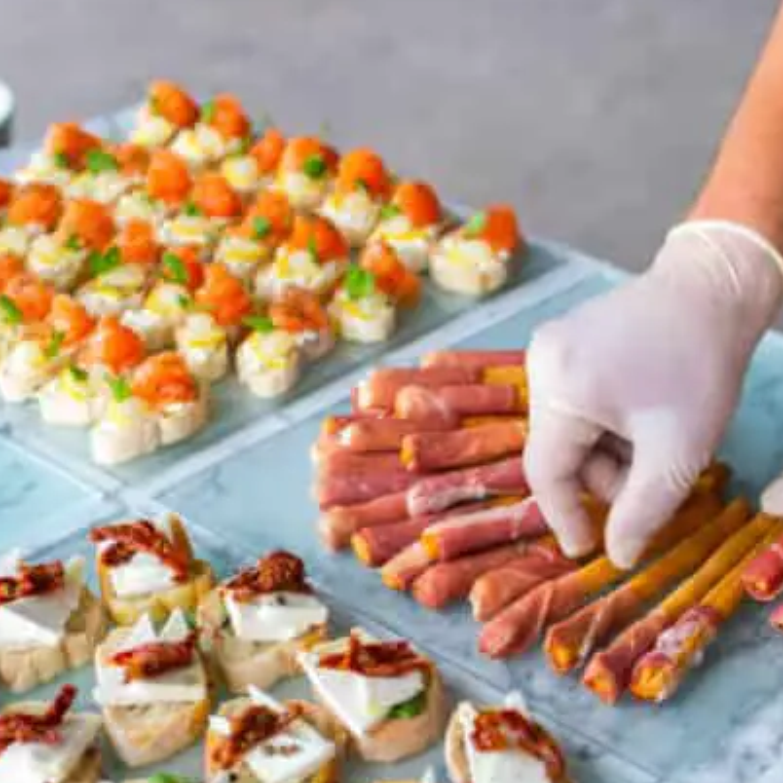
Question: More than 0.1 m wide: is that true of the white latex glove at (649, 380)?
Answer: No.

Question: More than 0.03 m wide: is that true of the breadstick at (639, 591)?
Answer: No.

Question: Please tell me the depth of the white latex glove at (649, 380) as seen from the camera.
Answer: 1.118 m from the camera.

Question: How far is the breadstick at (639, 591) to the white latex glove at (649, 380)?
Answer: 0.087 m

